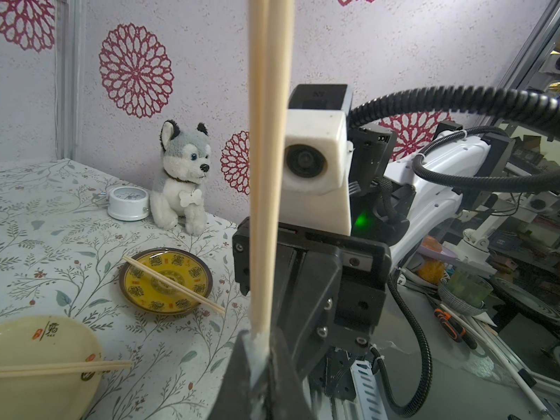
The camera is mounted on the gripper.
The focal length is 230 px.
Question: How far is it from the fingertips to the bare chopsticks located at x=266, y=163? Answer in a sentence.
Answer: From the fingertips, the distance to the bare chopsticks located at x=266, y=163 comes to 71 mm.

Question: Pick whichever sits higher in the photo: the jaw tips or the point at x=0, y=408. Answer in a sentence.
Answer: In the photo, the jaw tips appear higher than the point at x=0, y=408.

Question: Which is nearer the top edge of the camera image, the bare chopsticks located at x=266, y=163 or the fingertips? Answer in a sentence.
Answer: The bare chopsticks located at x=266, y=163 is nearer the top of the camera image than the fingertips.

